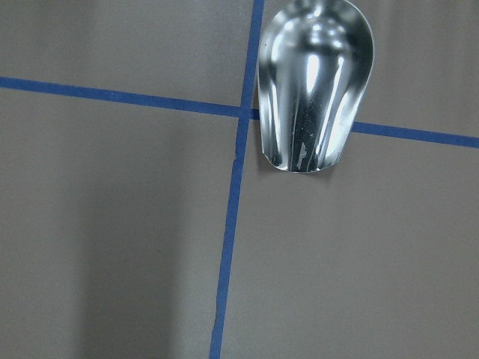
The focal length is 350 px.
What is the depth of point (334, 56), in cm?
28.8
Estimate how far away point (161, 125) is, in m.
0.323
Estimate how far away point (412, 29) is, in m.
0.332
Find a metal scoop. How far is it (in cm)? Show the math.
Pixel: (316, 48)
Edges: (259, 86), (365, 86)
Span in pixels = 365 - 259 = 106 px
Real span ≈ 9.0 cm
Depth = focal length · real span / span in pixels = 350 · 9.0 / 106 = 29.7 cm
